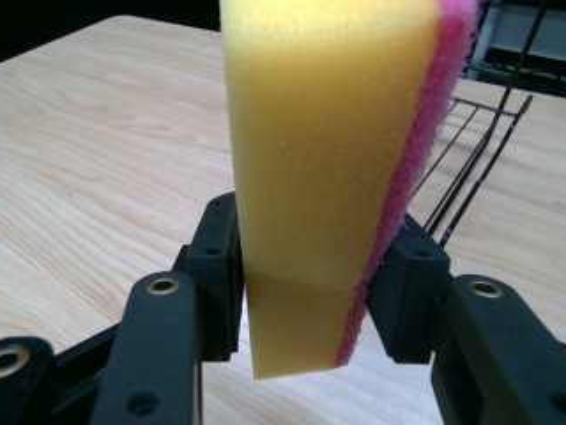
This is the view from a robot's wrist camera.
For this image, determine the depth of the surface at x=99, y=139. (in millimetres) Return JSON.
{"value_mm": 380}
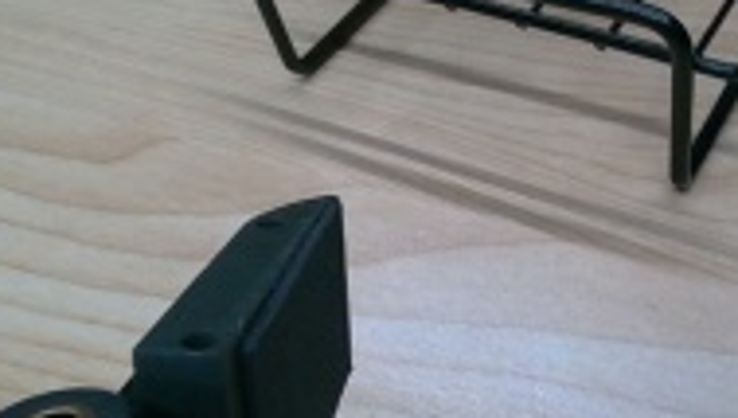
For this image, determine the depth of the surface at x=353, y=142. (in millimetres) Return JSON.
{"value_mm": 211}
